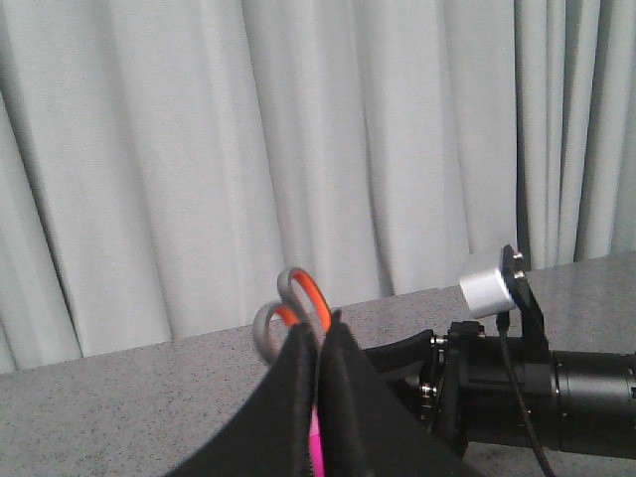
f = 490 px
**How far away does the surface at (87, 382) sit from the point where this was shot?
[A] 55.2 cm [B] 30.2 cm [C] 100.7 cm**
A

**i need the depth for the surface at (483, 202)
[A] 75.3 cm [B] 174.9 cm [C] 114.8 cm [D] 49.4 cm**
A

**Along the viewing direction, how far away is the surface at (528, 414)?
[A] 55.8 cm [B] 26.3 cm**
B

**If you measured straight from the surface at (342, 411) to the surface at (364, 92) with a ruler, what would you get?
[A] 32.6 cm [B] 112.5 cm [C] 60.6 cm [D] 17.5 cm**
C

